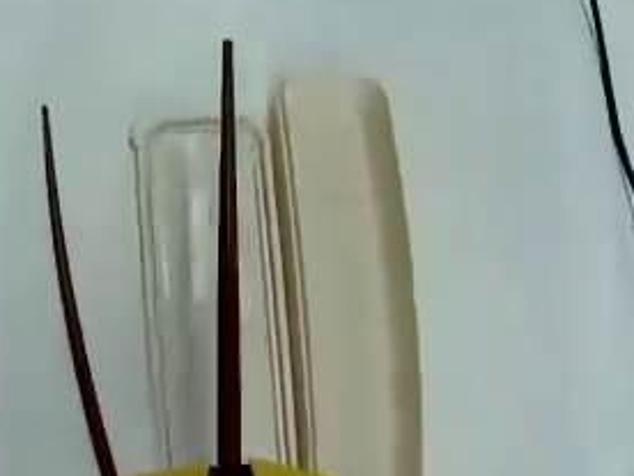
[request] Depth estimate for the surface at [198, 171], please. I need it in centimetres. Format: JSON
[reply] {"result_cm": 20.6}
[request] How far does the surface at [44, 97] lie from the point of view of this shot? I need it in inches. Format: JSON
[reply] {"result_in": 7.5}
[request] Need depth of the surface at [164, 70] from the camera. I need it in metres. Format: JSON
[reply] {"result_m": 0.211}
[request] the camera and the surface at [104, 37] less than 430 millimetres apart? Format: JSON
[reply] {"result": true}
